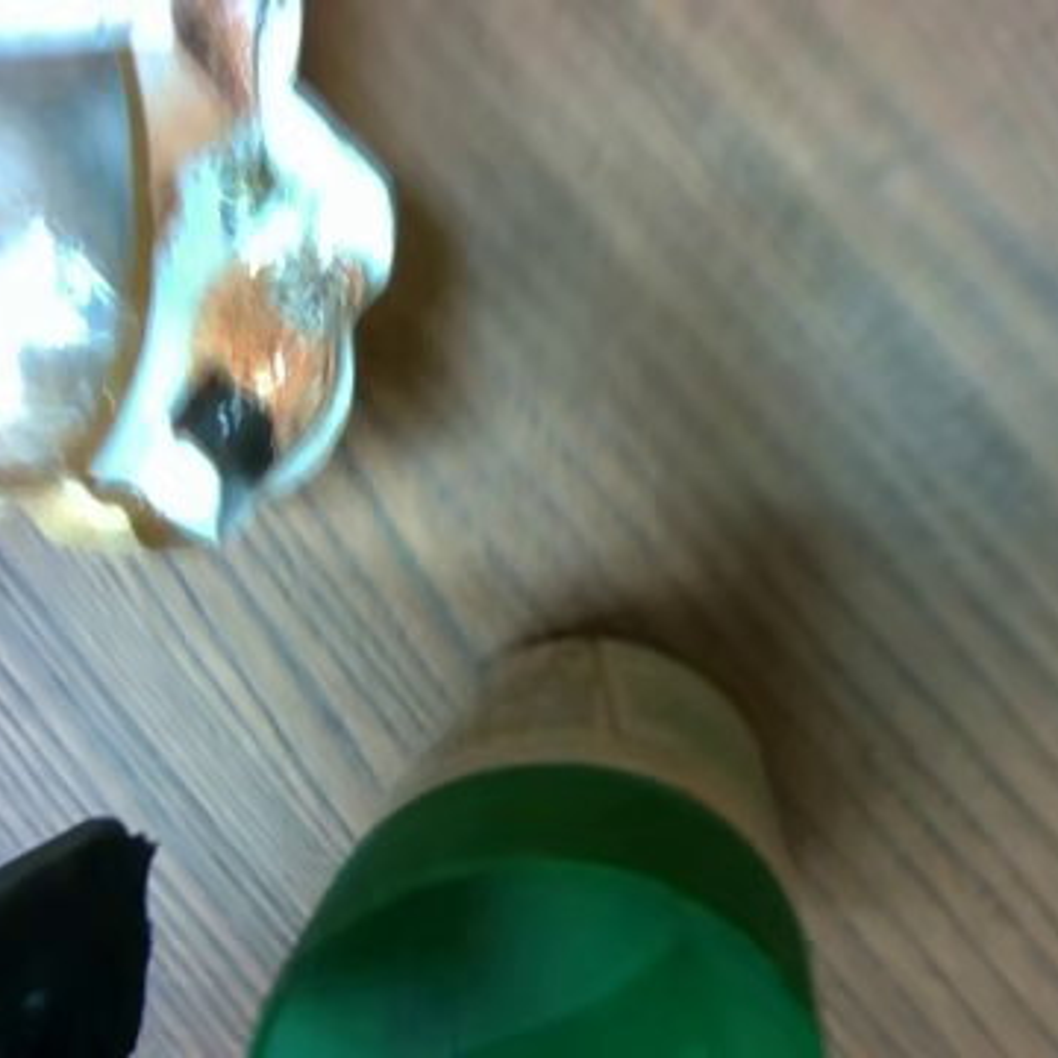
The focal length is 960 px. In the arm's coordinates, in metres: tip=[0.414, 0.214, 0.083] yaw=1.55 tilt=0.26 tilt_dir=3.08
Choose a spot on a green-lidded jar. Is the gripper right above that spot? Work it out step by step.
Green-lidded jar: at (553, 921)
Where the gripper would land: (645, 825)
Error right in the picture: about -0.009 m
Error up in the picture: about -0.007 m
Picture right, in the arm's axes = (cos(yaw), sin(yaw)) = (cos(1.55), sin(1.55)) = (0.021, 1.000)
Picture up, in the arm's axes = (-sin(yaw), cos(yaw)) = (-1.000, 0.021)
Move = error right * picture right + error up * picture up = -0.009 * (0.021, 1.000) + (-0.007) * (-1.000, 0.021) = (0.007, -0.009) m
New position = tip + move = (0.414, 0.214) + (0.007, -0.009) = (0.421, 0.205) m
Distance to move = sqrt(0.007^2 + (-0.009)^2) = 0.011 m
Lined up (within 0.02 m)? 0.011 < 0.02, so yes
